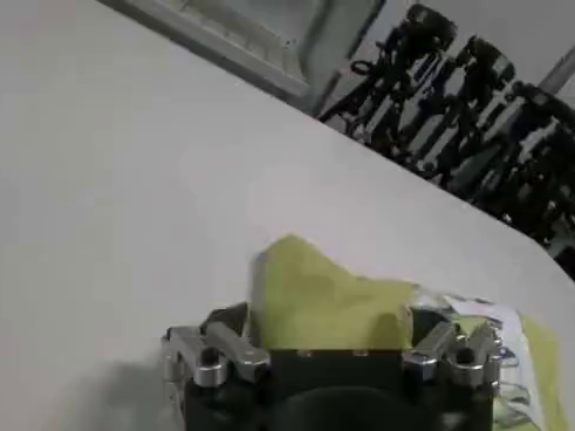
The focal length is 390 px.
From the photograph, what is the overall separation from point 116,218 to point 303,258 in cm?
12.9

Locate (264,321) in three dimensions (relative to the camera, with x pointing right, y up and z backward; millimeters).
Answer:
(-14, -63, -230)

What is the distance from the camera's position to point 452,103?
1.281m

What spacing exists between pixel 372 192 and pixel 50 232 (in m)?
0.375

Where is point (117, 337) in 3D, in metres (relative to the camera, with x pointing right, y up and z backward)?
(-0.077, -0.055, -0.177)

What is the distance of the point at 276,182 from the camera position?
14.89 inches

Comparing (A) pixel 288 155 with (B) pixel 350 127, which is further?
(B) pixel 350 127

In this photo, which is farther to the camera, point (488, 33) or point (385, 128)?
point (488, 33)

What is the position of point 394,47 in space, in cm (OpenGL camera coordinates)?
(34.0, 53.4, -121.9)

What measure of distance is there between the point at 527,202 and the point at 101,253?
1.636 meters

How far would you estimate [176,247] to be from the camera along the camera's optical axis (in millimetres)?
239

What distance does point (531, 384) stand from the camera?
0.854 ft

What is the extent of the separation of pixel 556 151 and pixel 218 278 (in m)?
1.664

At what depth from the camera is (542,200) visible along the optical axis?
1434 mm

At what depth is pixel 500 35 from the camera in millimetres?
1582

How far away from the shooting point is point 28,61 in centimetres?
31.4

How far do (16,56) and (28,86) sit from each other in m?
0.044

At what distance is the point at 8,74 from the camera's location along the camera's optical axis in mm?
288

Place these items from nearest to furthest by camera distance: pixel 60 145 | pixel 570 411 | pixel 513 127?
pixel 60 145 → pixel 570 411 → pixel 513 127

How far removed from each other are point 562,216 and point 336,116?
2.970 ft

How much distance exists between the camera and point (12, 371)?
0.146m

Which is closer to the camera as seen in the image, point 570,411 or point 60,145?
point 60,145

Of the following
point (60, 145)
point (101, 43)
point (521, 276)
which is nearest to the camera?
point (60, 145)
